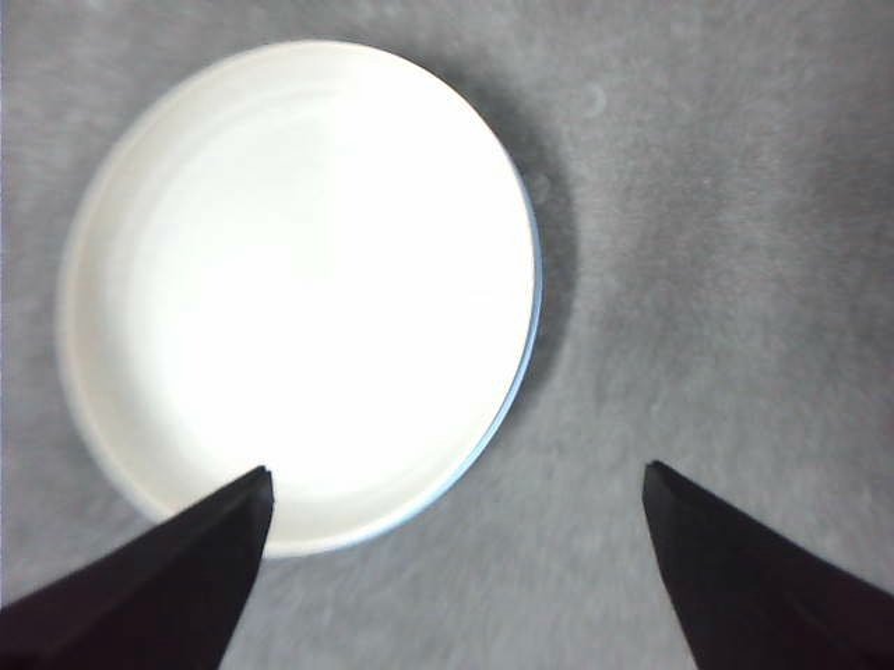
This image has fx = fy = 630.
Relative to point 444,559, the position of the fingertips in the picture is higher.
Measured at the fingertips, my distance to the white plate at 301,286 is 181 mm.
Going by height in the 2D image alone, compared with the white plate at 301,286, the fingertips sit lower.
